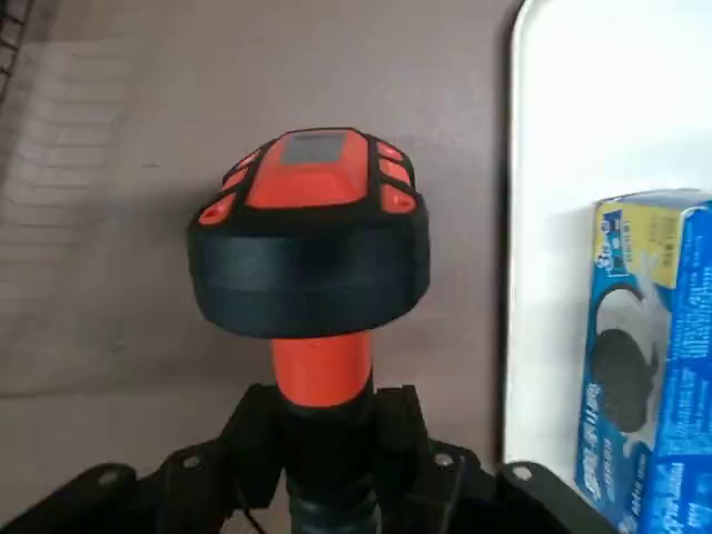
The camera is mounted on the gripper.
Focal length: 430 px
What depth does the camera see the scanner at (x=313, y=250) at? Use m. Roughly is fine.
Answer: 0.08
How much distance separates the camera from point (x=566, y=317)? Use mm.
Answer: 243
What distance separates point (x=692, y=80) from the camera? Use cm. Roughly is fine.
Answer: 21
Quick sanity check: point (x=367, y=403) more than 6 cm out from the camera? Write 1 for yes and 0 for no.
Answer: 1
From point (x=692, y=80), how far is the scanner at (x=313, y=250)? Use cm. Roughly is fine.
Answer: 23
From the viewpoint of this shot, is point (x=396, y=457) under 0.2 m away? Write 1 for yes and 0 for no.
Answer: 1
